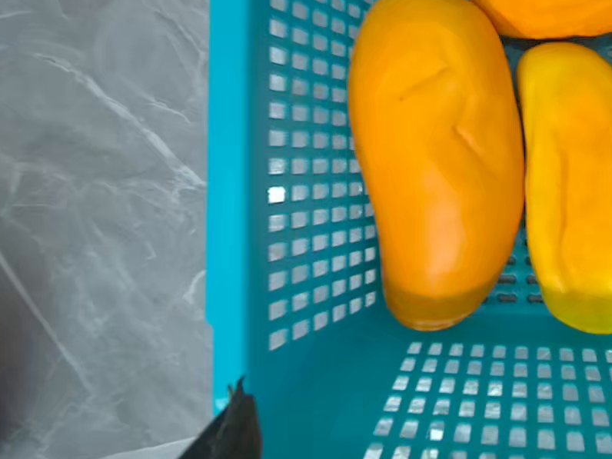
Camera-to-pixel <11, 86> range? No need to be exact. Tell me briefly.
Pixel <11, 86> sits about 393 mm away.
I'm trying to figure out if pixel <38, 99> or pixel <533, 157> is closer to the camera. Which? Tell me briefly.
Pixel <533, 157> is closer.
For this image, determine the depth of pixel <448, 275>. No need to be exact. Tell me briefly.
Maybe 224 mm.
